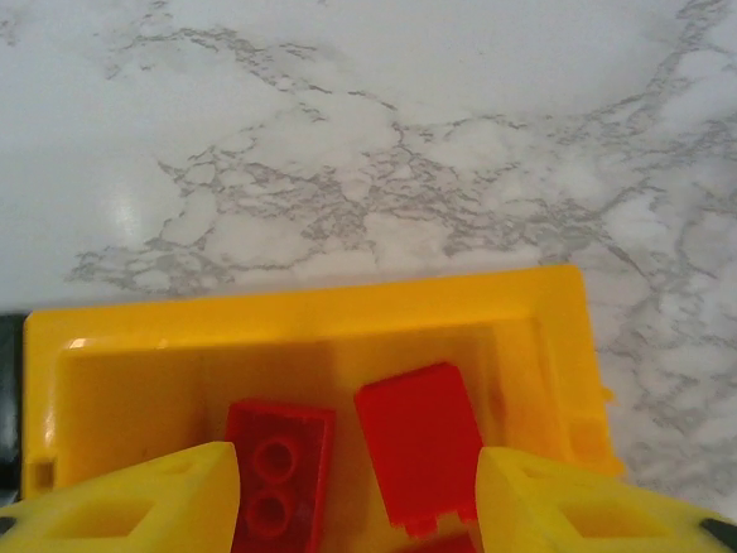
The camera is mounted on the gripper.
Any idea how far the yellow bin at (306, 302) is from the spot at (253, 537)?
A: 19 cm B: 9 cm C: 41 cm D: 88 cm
B
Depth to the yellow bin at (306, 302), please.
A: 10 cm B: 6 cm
A
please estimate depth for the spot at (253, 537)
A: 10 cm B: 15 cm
B
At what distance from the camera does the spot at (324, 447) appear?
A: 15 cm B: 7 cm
A
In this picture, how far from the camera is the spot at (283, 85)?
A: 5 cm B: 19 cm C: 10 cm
B
